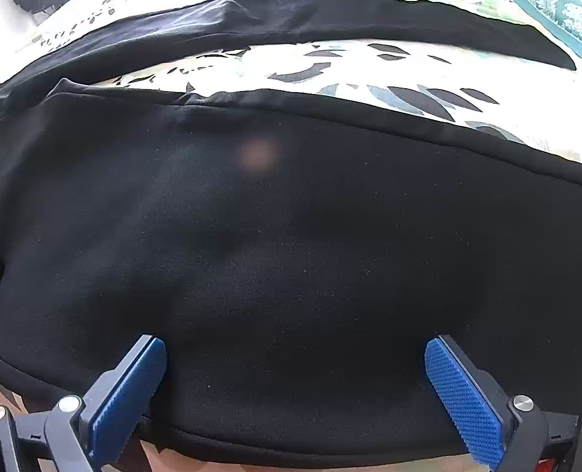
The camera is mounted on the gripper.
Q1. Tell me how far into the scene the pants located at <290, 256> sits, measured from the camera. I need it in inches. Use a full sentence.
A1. The pants located at <290, 256> sits 4.7 in from the camera.

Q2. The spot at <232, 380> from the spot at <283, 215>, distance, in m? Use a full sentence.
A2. The actual distance between the spot at <232, 380> and the spot at <283, 215> is close to 0.068 m.

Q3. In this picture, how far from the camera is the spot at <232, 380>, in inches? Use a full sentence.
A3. Along the camera's viewing axis, the spot at <232, 380> is 3.8 in out.

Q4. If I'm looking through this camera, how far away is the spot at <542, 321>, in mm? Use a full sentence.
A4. The range from the camera to the spot at <542, 321> is 99 mm.

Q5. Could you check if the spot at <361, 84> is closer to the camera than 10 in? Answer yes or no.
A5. Yes

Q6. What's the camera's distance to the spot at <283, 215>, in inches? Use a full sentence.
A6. In this image, the depth of the spot at <283, 215> is roughly 5.0 in.

